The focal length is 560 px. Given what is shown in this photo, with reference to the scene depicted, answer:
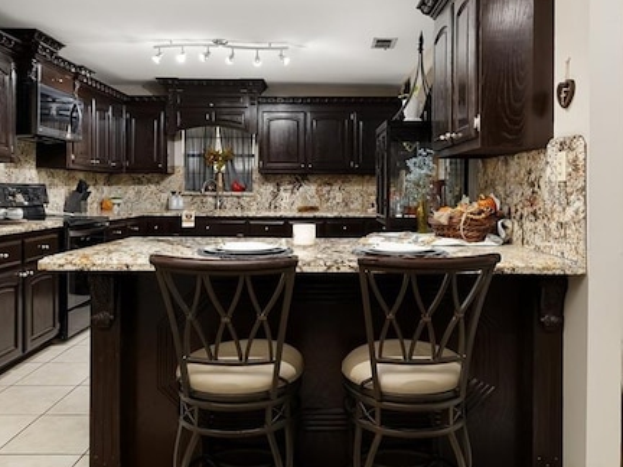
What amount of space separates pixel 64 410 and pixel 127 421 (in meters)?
1.15

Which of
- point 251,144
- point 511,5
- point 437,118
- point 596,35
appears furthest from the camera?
point 251,144

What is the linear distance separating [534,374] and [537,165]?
89 centimetres

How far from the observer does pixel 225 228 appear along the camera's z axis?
641 cm

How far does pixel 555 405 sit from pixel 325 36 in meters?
3.45

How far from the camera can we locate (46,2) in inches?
151

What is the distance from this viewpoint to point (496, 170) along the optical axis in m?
3.04

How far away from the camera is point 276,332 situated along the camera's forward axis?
7.54 ft

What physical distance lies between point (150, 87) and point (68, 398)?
4.35m

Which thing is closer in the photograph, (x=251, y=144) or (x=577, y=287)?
(x=577, y=287)

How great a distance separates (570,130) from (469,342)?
95 cm

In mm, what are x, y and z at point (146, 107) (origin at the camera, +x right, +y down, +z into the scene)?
(-1944, -1491, 6572)

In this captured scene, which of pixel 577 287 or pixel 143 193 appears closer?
pixel 577 287

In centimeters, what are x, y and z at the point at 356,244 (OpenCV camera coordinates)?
(21, 5, 262)

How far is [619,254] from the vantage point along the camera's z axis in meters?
1.98

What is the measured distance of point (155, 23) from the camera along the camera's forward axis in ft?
14.1

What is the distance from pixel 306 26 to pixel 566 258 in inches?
118

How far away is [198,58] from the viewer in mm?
5365

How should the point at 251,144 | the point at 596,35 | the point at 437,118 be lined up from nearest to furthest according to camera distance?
the point at 596,35, the point at 437,118, the point at 251,144

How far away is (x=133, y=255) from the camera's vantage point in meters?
2.13

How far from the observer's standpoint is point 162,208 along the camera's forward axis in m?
7.02

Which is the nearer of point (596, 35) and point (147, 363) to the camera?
point (596, 35)

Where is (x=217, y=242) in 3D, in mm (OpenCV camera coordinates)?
(-446, 42, 2659)
